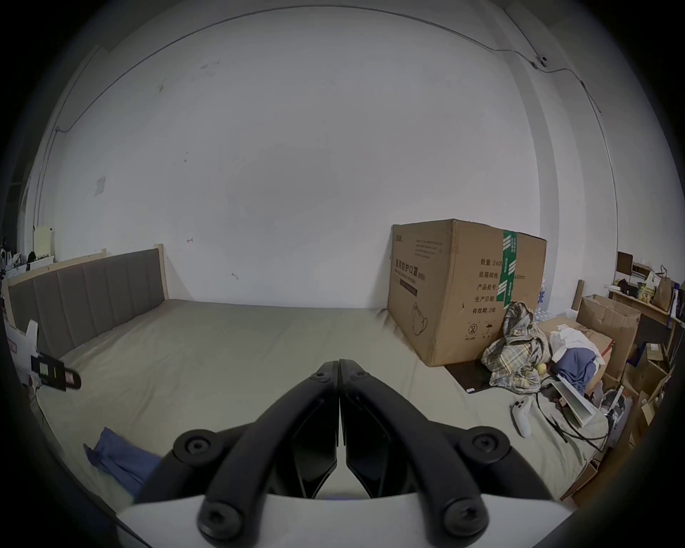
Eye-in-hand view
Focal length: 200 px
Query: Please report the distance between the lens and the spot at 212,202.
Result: Estimated at 102.5cm.
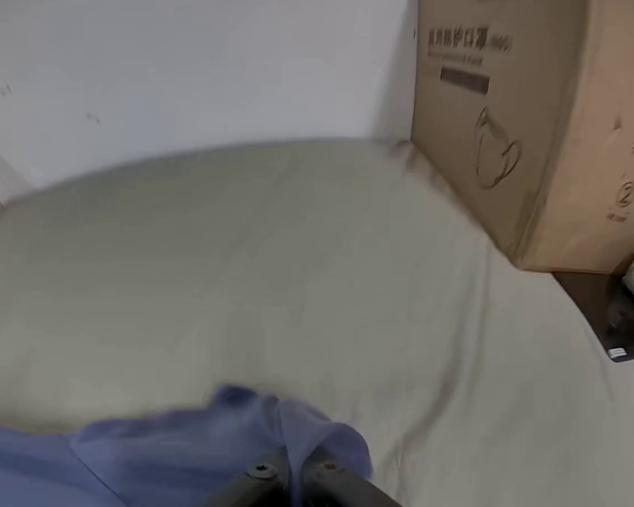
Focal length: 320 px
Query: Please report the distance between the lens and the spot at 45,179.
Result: Estimated at 85.8cm.
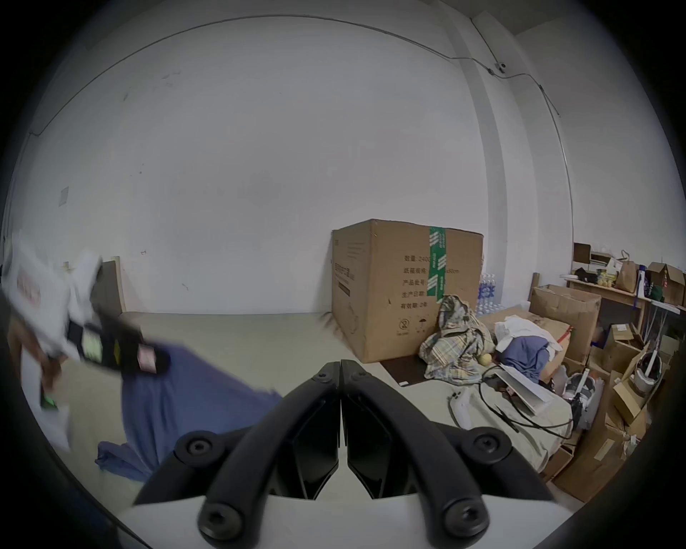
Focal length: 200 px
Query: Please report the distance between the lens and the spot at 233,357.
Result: Estimated at 64.3cm.
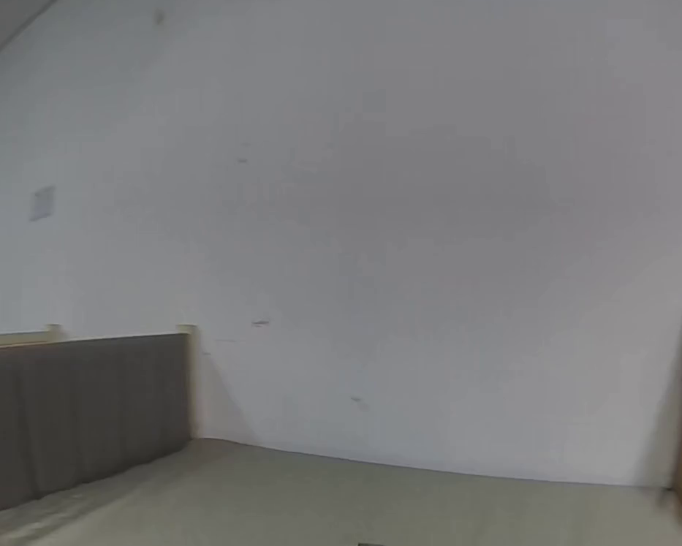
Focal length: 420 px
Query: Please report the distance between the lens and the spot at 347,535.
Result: Estimated at 67.2cm.
